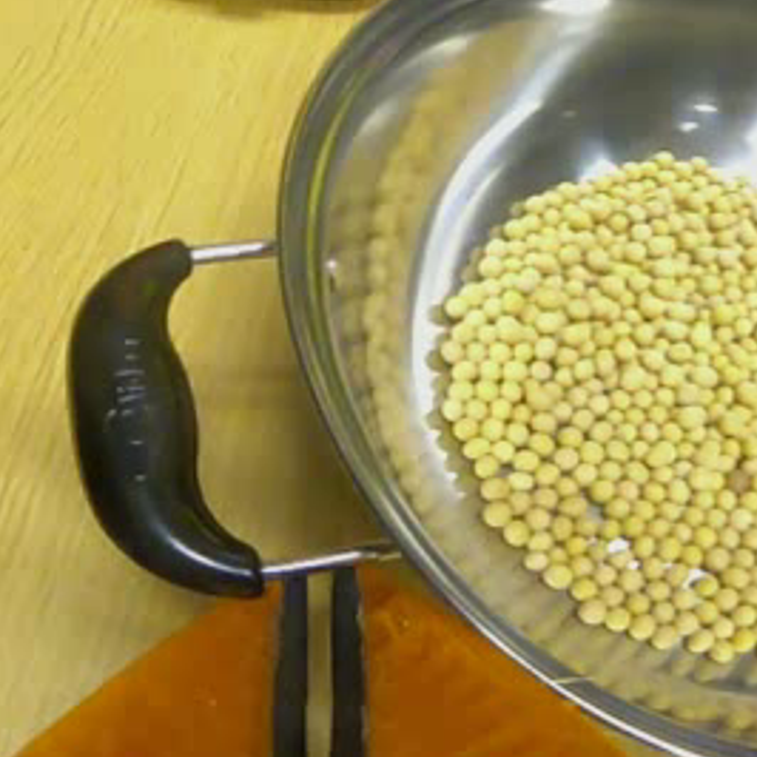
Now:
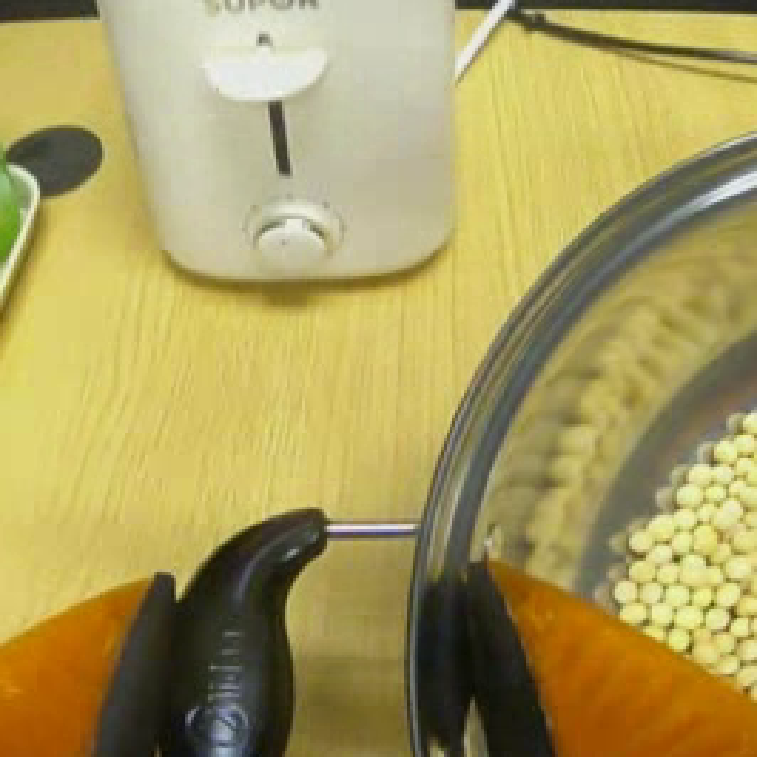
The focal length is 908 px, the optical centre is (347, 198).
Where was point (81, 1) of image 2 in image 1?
out of view
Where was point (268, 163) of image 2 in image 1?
out of view
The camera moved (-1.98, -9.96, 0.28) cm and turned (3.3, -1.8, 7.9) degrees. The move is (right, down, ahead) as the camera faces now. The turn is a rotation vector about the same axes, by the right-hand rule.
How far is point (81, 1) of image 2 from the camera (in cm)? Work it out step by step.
Match in image 1: out of view, so can't triangulate
Estimated depth: about 59.7 cm
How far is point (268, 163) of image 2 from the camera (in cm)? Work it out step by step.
Match in image 1: out of view, so can't triangulate
Estimated depth: about 30.4 cm
